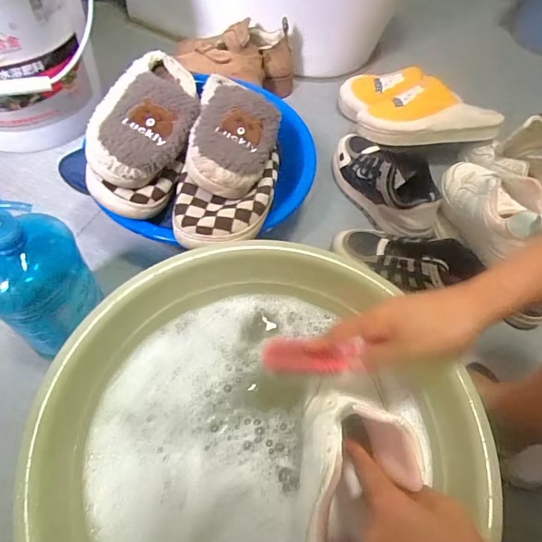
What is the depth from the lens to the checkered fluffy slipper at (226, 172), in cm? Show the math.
Edge pixels: (230, 79), (188, 249)
Physical size across the line of sight ~ 23.1 cm
Size in the image = sqrt((230 - 188)**2 + (249 - 79)**2) = 175 px
Focal length ~ 410 px
Depth = focal length * physical size / size in the image = 410 * 23.1 / 175 = 54.1 cm
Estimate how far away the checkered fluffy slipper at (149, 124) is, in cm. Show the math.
Edge pixels: (163, 52), (114, 214)
Physical size across the line of sight ~ 23.4 cm
Size in the image = sqrt((163 - 114)**2 + (214 - 52)**2) = 169 px
Depth = focal length * physical size / size in the image = 410 * 23.4 / 169 = 56.8 cm
